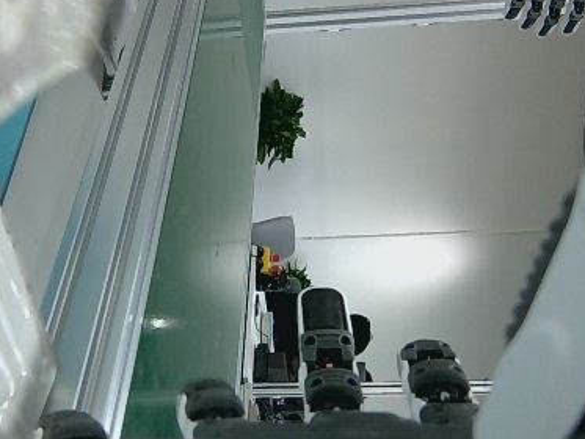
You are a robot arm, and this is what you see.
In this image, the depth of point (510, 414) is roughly 3.0 inches.
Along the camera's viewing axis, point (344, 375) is 8.5 inches out.
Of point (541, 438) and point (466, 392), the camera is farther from point (466, 392).
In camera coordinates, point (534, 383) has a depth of 2.9 inches.
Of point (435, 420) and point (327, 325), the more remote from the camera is point (327, 325).
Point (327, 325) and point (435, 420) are 2.6 inches apart.
